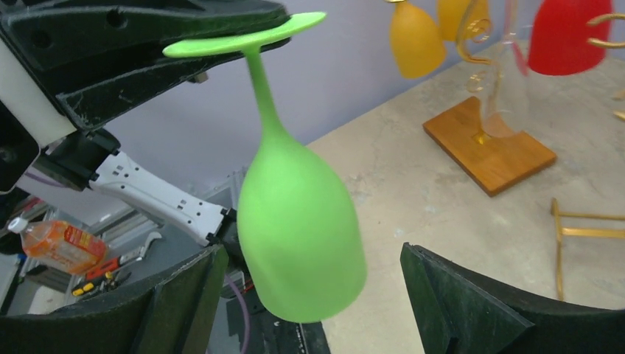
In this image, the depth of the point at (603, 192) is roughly 18 in.
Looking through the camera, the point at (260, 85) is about 6 in away.
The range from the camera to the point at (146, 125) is 27 in.
